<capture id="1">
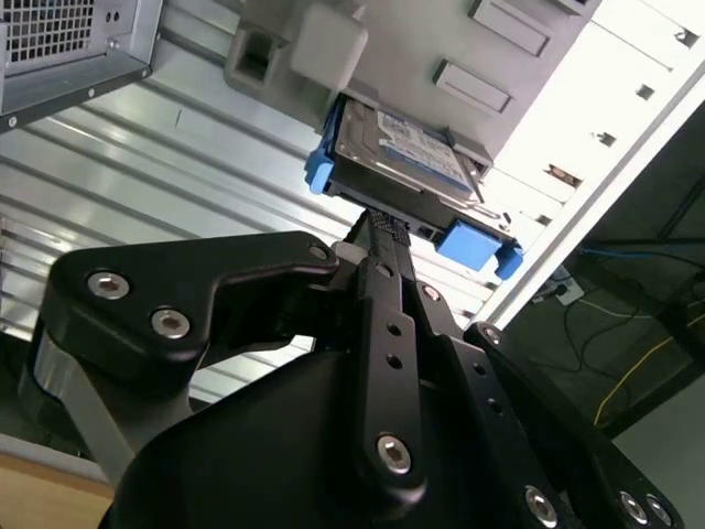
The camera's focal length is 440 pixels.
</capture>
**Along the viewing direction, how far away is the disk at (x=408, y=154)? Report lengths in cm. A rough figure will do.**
25 cm

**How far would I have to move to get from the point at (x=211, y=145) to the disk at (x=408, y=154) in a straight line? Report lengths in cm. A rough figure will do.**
19 cm

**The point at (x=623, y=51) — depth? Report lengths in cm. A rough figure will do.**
31 cm

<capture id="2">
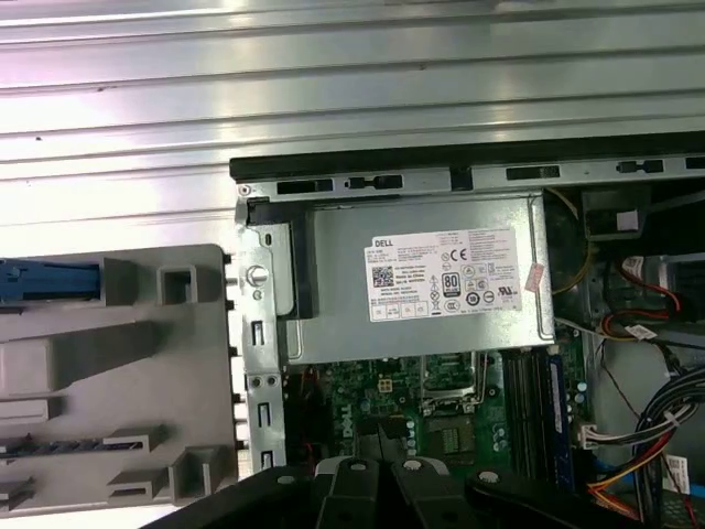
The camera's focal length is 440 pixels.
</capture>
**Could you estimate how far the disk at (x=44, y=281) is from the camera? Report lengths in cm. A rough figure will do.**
27 cm

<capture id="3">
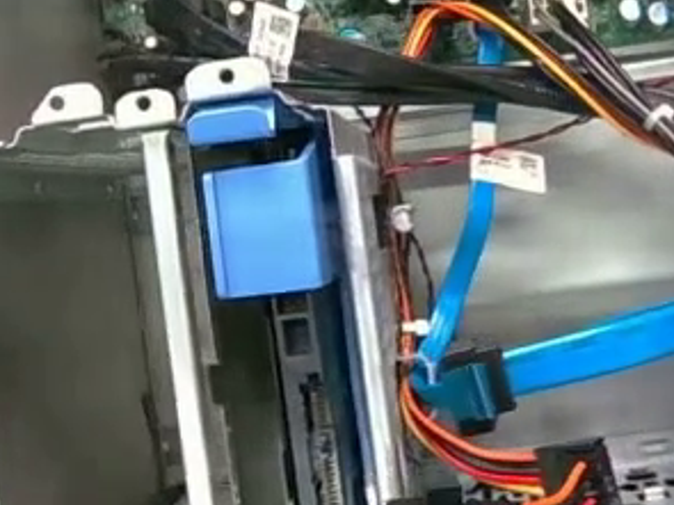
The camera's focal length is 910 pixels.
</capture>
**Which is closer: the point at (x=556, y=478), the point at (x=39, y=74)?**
the point at (x=556, y=478)

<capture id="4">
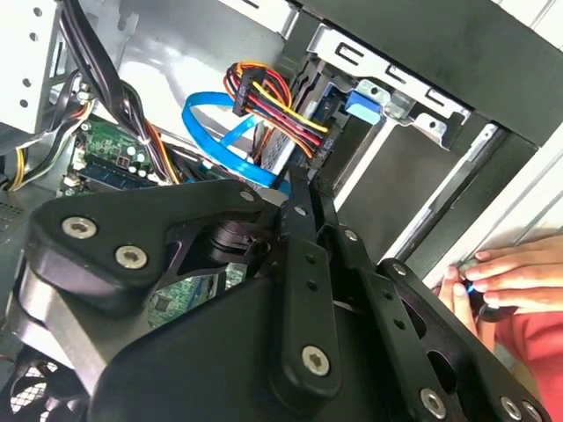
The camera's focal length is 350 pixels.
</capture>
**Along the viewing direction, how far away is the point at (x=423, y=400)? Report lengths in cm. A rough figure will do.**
6 cm

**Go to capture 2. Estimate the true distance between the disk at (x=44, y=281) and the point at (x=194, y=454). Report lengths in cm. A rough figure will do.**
17 cm

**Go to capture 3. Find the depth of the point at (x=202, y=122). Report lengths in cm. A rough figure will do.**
18 cm

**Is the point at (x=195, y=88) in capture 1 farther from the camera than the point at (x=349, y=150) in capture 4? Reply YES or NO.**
YES

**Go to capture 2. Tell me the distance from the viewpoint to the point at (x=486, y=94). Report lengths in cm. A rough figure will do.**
39 cm

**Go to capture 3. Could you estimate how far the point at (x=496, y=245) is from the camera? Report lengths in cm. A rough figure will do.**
34 cm

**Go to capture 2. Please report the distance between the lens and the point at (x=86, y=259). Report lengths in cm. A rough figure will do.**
37 cm

